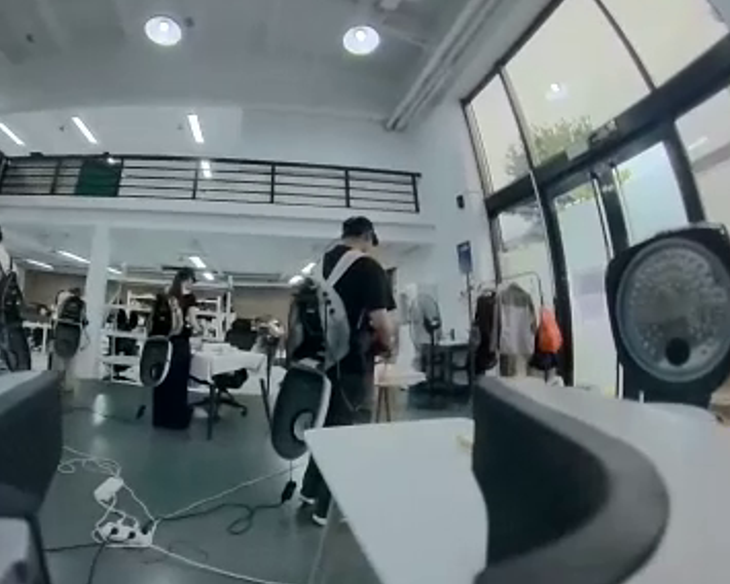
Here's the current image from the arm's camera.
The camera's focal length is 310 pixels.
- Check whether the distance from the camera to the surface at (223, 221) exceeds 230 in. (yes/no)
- No.
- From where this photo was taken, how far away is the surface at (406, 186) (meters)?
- Its depth is about 5.474 m.
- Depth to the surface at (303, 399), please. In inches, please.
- Maybe 60.2 in.
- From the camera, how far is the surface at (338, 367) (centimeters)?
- About 150.3 cm.
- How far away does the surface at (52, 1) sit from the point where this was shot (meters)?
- Around 1.745 m.
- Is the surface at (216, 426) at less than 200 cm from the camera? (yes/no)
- No.
